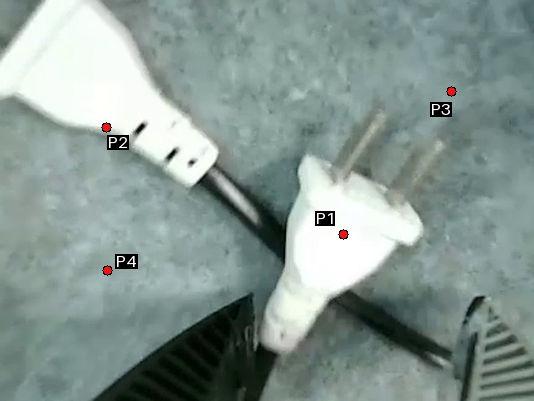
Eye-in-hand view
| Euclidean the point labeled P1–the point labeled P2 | 0.047m. |
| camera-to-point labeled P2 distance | 0.101m. |
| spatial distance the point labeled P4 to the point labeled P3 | 0.079m. |
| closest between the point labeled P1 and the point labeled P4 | The point labeled P1. |
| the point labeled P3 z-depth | 0.106m. |
